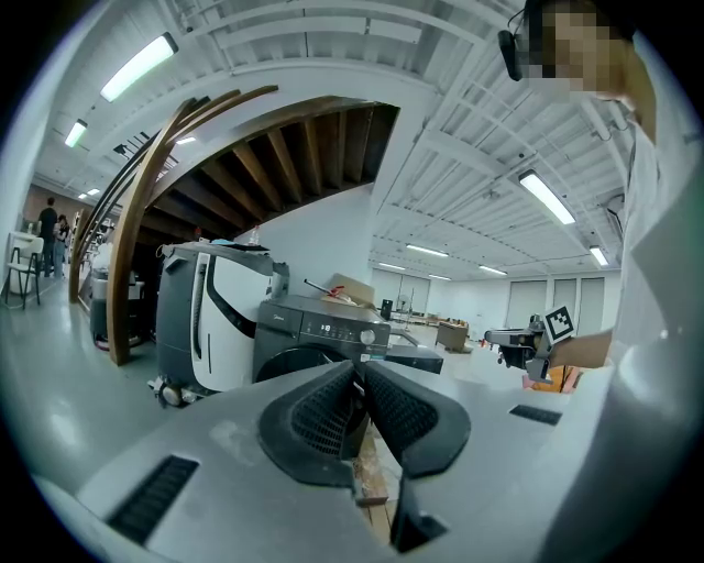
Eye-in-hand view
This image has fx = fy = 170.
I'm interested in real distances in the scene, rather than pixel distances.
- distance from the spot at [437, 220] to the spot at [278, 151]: 9.4 ft.
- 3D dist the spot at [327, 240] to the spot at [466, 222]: 8.6 ft.
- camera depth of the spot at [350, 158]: 5.2 ft.
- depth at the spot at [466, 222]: 8.9 ft.
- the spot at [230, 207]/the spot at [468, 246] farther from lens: The spot at [468, 246].
